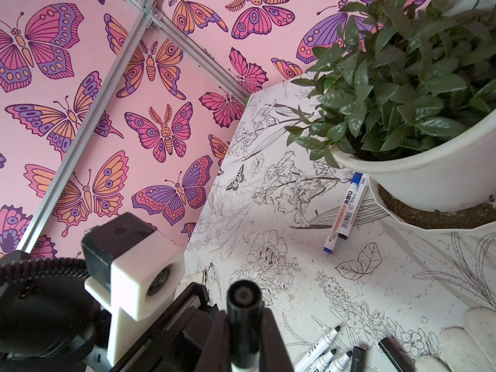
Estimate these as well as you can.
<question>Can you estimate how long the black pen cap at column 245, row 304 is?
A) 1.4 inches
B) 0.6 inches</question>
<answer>A) 1.4 inches</answer>
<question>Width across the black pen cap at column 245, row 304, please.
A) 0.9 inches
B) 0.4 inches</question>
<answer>B) 0.4 inches</answer>
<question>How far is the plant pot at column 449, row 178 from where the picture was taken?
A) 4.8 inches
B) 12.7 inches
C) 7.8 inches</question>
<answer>C) 7.8 inches</answer>
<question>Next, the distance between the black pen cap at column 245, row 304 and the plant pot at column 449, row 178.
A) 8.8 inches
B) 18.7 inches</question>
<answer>A) 8.8 inches</answer>
